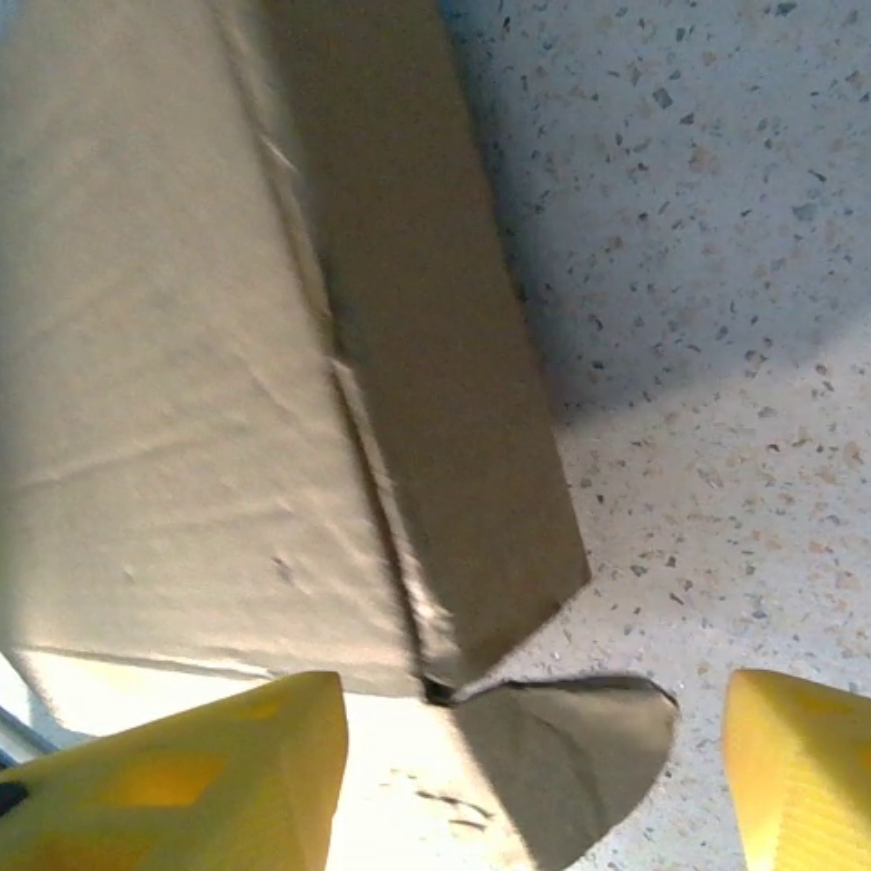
### Estimate the sideways and vertical offset of the cardboard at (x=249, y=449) from the gripper's line of sight. (Unit: inches) Leave out the unit. Positive means left and down.
(2.2, -0.4)

### I need the approach-axis distance from the fingertips to the cardboard. (Unit: inches) Leave out the unit.
2.2

